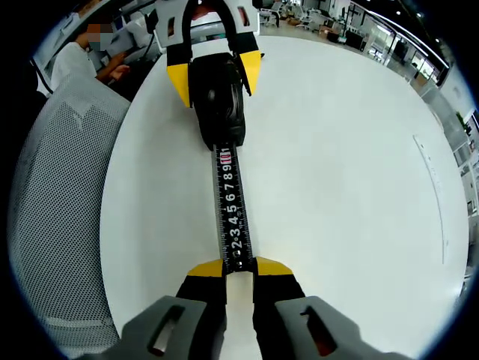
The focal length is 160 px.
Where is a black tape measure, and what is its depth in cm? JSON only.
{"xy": [232, 217], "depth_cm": 12.8}
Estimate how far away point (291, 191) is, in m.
0.14
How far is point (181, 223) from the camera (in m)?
0.14
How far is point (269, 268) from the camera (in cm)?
8.4
